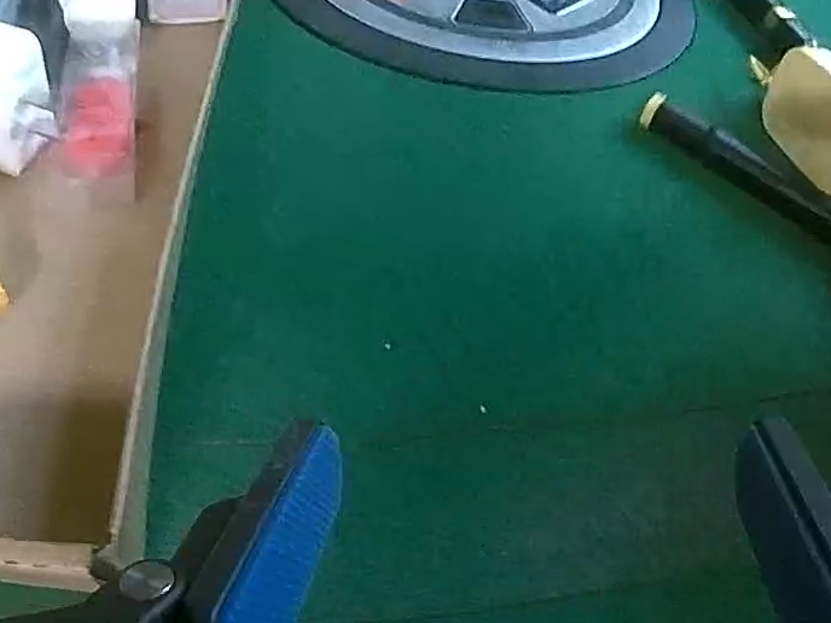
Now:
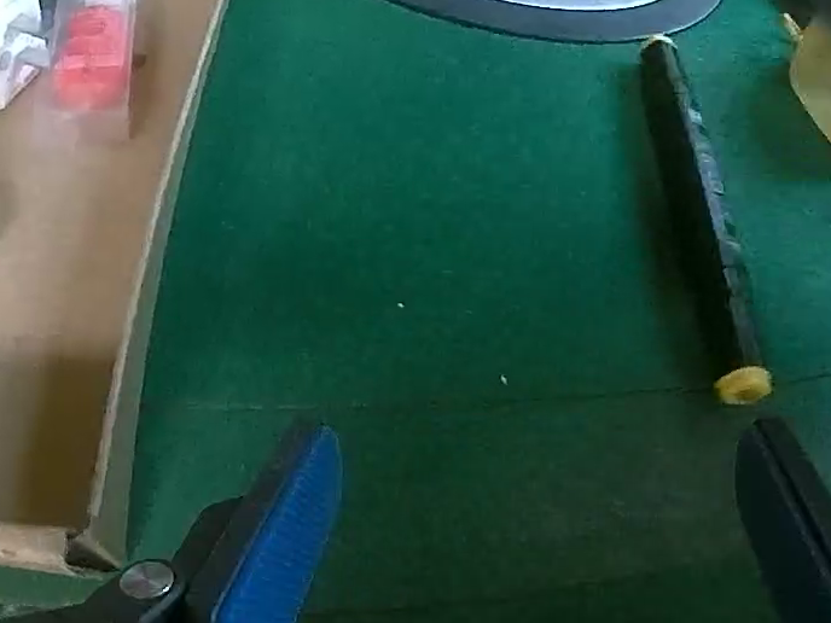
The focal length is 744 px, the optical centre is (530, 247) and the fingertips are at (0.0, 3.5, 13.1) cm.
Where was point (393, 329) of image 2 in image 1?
[385, 366]
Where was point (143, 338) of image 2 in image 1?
[154, 380]
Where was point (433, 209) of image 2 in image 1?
[420, 255]
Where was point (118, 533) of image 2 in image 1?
[137, 550]
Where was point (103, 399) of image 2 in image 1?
[121, 434]
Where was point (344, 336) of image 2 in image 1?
[340, 375]
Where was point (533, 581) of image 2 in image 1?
[530, 590]
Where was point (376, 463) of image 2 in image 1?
[374, 486]
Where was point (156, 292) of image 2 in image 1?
[165, 340]
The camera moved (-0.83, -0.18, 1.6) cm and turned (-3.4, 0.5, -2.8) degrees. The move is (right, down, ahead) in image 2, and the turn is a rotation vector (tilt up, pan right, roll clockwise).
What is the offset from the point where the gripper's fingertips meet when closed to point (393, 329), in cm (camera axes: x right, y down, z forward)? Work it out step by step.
In image 1: (385, 366)
Lens distortion: too large to triangulate
Estimated depth ≈ 18.4 cm
Right of the camera = (x - centre x) * depth / focal length = (393 - 530) * 18.4 / 744 = -3.4 cm
Down from the camera = (y - centre y) * depth / focal length = (329 - 247) * 18.4 / 744 = 2.0 cm
Offset = (right, down, depth) - fingertips = (-3.4, 2.0, 18.4) - (0.0, 3.5, 13.1) = (-3.4, -1.5, 5.3) cm
If I closed now, would that point be between the fingertips? no
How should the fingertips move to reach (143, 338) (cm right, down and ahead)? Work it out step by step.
In image 1: (154, 380)
Lens distortion: too large to triangulate
Estimated depth ≈ 14.6 cm
Right of the camera ≈ -8.5 cm
Down from the camera ≈ 2.0 cm
Offset = (right, down, depth) - fingertips = (-8.5, 2.0, 14.6) - (0.0, 3.5, 13.1) = (-8.5, -1.5, 1.5) cm
If I closed now, would that point be between the fingertips? no
